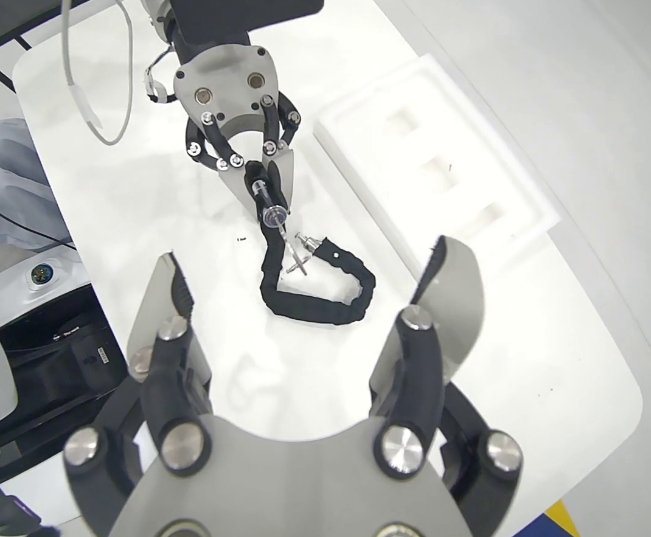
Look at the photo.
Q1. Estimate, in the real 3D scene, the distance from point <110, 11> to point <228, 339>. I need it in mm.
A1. I get 577 mm.

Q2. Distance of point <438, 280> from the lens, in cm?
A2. Depth: 8.4 cm.

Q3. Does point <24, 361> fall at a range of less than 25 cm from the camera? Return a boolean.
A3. False

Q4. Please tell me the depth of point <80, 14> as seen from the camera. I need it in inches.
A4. Roughly 36.4 in from the viewpoint.

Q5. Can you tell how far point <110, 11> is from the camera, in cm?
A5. Close to 40.7 cm.

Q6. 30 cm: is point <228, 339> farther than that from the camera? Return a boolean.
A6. True

